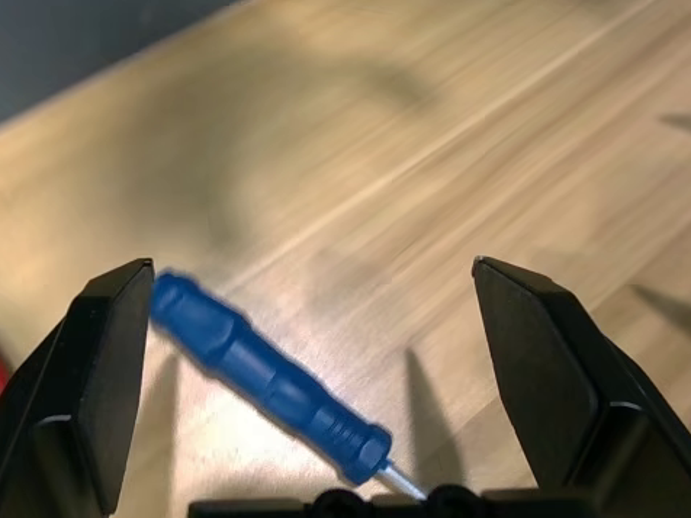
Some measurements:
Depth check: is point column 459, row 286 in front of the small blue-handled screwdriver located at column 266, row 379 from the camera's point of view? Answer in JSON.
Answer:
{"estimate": false}
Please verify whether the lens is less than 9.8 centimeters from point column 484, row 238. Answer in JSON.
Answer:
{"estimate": false}
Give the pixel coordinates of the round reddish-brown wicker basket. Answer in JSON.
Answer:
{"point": null}
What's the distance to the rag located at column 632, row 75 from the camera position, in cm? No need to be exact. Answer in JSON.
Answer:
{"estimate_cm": null}
